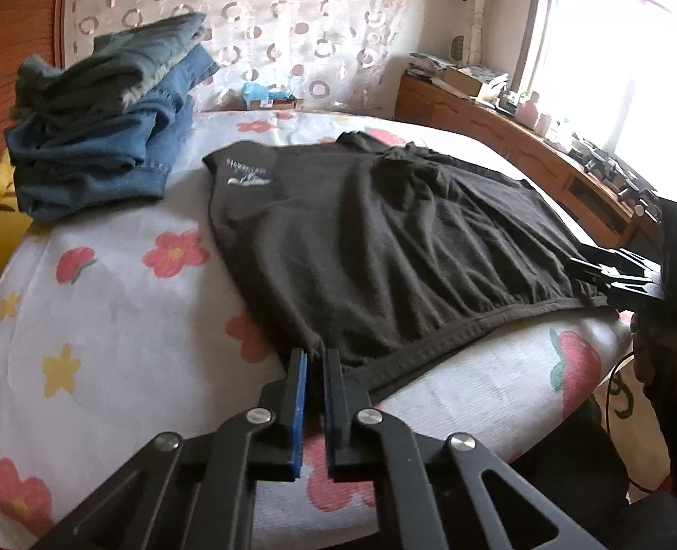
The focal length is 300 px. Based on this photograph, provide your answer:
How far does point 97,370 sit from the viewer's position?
0.340 feet

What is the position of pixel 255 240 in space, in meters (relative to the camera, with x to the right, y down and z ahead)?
(-0.049, -0.021, 0.172)

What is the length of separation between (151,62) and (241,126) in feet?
0.643

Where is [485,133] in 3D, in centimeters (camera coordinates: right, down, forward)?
(84.3, -79.6, 141.5)

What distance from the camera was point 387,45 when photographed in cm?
167.6

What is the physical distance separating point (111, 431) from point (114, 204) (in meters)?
0.188

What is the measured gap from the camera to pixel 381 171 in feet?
0.889

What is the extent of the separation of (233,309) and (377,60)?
2.259 m

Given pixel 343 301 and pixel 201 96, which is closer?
pixel 343 301

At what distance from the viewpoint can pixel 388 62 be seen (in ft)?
5.840

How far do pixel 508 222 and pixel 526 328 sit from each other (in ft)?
0.429

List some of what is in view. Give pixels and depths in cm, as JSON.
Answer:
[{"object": "flower-print sheet", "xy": [115, 298], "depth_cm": 13.5}]

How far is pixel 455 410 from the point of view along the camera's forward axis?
12.8 cm

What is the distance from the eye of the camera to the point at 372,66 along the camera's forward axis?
69.61 inches

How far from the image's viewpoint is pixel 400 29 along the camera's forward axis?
1.602 metres

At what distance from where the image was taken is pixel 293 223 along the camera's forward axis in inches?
7.71

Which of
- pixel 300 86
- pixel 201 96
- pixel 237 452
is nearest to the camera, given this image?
pixel 237 452

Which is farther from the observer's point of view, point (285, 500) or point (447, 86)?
point (447, 86)
